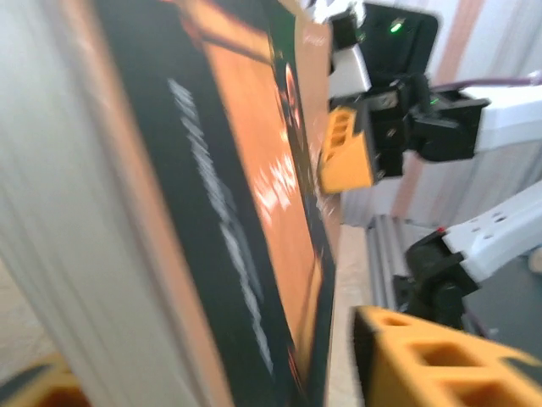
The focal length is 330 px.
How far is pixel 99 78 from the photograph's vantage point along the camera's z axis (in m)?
0.040

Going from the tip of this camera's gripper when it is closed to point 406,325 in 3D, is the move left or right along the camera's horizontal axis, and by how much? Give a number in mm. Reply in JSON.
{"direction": "right", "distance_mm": 30}

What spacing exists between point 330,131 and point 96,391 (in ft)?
0.594

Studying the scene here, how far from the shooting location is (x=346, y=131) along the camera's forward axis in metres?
0.200

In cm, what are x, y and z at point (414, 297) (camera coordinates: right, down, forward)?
(18.8, 12.0, 42.3)

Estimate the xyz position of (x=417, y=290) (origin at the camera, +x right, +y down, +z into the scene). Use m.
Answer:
(0.189, 0.109, 0.416)

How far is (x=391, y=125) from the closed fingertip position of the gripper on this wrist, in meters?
0.192

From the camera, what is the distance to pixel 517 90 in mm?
310

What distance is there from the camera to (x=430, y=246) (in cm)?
43.3

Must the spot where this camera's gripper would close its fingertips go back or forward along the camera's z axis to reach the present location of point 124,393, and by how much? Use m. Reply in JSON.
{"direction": "back", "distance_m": 0.043}

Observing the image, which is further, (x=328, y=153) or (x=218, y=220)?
(x=328, y=153)

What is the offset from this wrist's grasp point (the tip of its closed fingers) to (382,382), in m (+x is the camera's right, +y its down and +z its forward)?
(0.023, 0.005, -0.021)

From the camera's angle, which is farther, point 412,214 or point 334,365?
point 412,214

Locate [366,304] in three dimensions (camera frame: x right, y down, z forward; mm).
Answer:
(161, 166, 544)

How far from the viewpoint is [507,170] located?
694mm

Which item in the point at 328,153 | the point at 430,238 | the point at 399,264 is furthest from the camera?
the point at 399,264

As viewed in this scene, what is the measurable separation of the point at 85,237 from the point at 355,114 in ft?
0.640

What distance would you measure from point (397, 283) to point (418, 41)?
41.5cm

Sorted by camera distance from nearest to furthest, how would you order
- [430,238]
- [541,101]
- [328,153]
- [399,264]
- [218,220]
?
1. [218,220]
2. [328,153]
3. [541,101]
4. [430,238]
5. [399,264]

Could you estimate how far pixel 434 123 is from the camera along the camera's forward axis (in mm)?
266

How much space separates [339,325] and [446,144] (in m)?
0.326

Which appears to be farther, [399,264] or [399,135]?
[399,264]

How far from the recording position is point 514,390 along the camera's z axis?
5.4 centimetres

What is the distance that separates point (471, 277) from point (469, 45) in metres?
0.450

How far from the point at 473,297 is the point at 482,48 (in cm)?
44.9

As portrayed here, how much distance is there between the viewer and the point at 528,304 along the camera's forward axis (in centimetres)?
57.0

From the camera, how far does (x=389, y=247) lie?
0.680m
